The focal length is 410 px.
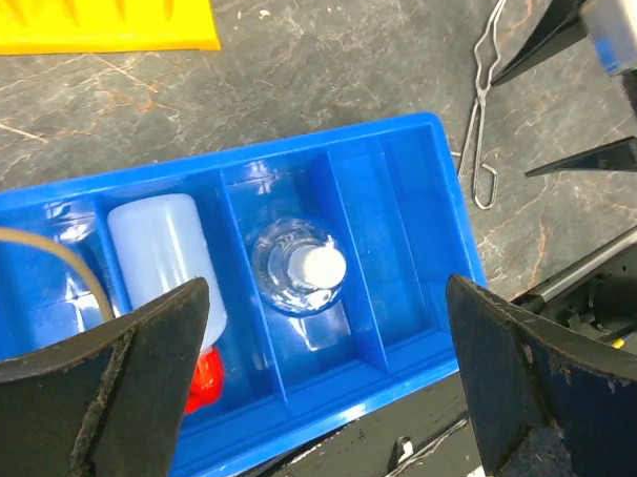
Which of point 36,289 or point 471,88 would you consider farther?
point 471,88

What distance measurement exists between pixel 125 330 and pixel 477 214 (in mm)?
399

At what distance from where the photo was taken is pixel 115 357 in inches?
3.39

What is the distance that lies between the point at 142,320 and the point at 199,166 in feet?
0.563

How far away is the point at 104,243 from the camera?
0.263 metres

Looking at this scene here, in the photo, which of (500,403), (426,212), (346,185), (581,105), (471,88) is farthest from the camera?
(581,105)

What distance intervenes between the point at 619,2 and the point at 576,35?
119mm

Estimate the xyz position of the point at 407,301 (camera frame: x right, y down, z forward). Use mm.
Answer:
(85, 60, 391)

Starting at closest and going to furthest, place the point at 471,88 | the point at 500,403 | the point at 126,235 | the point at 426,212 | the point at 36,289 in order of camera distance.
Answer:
the point at 500,403 → the point at 126,235 → the point at 36,289 → the point at 426,212 → the point at 471,88

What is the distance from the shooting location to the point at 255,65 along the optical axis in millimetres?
365

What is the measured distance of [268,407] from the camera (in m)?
0.320

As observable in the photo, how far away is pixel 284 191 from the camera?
35.9 cm

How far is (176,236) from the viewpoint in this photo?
0.282 m

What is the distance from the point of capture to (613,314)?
427mm

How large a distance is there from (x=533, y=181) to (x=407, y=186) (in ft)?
0.611

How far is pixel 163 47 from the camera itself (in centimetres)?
33.7

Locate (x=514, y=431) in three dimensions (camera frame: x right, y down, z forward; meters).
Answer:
(0.046, 0.045, 0.094)

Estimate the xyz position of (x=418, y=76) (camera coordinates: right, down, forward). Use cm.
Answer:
(10.3, -16.7, 41.7)

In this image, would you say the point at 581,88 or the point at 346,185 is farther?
the point at 581,88

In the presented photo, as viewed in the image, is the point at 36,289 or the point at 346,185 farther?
the point at 346,185

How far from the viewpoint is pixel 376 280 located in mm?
384

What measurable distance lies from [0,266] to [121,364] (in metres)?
0.272

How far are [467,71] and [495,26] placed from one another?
7.3 cm
